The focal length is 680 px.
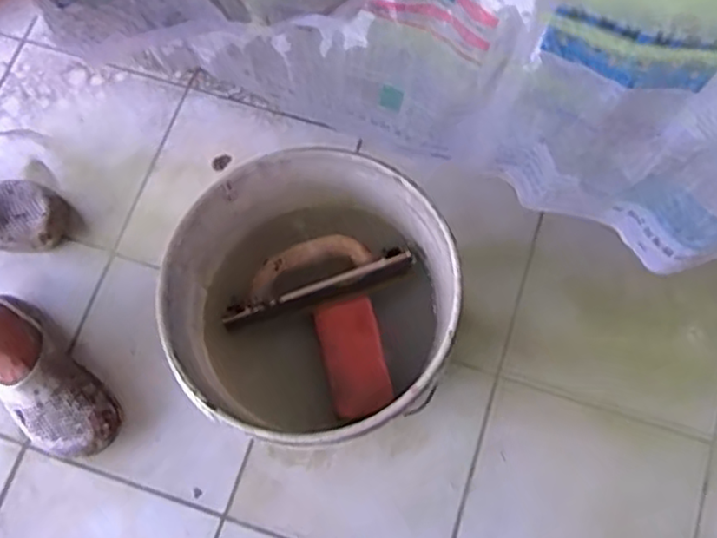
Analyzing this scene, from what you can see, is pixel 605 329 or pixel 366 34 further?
pixel 605 329

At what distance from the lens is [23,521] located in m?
0.979

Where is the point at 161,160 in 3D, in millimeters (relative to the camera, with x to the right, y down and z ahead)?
(-318, -176, 1106)

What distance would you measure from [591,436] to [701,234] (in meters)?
0.483

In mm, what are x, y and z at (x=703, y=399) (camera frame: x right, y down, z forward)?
(501, 190, 992)

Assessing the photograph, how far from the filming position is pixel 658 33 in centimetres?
42.7

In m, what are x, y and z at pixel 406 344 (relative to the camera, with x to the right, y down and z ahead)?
(0.057, 0.088, 0.803)

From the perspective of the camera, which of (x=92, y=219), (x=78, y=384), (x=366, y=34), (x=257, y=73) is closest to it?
(x=366, y=34)

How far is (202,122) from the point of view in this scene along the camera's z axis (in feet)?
3.710

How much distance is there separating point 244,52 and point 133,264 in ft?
1.743

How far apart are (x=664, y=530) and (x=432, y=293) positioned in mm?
498

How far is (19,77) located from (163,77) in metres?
0.252

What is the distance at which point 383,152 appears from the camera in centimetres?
70.8

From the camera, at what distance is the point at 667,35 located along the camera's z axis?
1.399 ft

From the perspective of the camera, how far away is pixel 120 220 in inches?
42.61

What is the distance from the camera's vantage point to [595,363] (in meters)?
1.018

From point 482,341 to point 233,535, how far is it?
0.451 metres

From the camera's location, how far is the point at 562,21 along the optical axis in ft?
1.461

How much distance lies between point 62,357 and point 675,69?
0.870m

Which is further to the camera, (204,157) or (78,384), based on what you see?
(204,157)

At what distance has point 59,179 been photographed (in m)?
1.104

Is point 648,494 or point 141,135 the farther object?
point 141,135

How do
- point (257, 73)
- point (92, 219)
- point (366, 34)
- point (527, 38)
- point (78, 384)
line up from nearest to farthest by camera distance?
point (527, 38), point (366, 34), point (257, 73), point (78, 384), point (92, 219)
